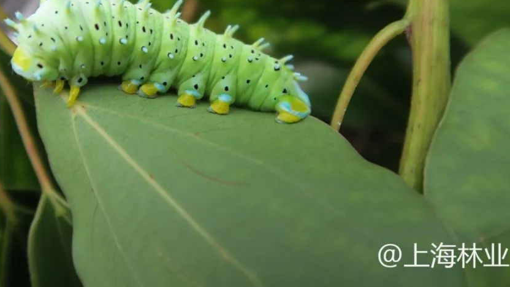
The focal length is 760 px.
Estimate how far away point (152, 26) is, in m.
0.132
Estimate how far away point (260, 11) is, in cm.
18.2
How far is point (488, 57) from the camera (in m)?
0.127
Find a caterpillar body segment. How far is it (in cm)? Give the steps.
Location: (150, 54)
Opposite edges: (10, 22), (306, 94)
Size in pixels = √((306 - 10)² + (94 - 22)²) = 305 px
True size ≈ 5.3 cm
Depth = focal length × true size / size in pixels = 760 × 5.3 / 305 = 13.2 cm
